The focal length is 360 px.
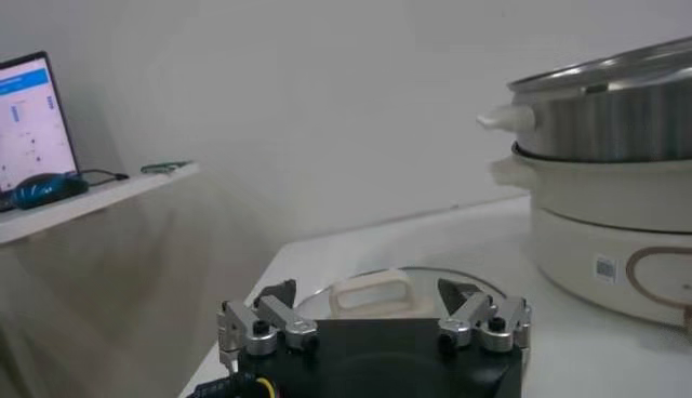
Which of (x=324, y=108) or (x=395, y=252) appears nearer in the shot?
(x=395, y=252)

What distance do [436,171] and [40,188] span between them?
0.610 m

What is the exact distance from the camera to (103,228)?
812 mm

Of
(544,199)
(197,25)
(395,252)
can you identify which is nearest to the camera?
(544,199)

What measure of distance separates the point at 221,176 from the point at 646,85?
0.684 m

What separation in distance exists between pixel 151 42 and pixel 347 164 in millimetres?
448

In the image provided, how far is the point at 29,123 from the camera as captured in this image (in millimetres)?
660

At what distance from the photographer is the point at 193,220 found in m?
0.778

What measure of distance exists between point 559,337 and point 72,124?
0.936m

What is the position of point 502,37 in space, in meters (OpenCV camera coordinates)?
(0.268, -0.288, 0.609)

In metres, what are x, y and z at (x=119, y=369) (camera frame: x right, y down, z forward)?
(-0.591, 0.428, 0.921)

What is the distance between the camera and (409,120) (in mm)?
667

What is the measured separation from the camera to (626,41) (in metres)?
0.583

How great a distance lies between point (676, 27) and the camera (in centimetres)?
56.7

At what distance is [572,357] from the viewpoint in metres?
0.289

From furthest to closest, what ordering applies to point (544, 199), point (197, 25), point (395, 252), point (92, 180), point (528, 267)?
point (92, 180), point (197, 25), point (395, 252), point (528, 267), point (544, 199)

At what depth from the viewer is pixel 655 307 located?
11.18 inches

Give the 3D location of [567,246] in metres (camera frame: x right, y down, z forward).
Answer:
(0.212, 0.039, 0.340)

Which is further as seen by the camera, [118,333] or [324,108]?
[118,333]

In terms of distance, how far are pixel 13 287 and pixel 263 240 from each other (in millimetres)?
688

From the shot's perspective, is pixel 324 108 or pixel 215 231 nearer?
pixel 324 108

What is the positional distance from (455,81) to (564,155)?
1.213 feet

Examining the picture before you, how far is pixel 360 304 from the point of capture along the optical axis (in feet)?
1.284
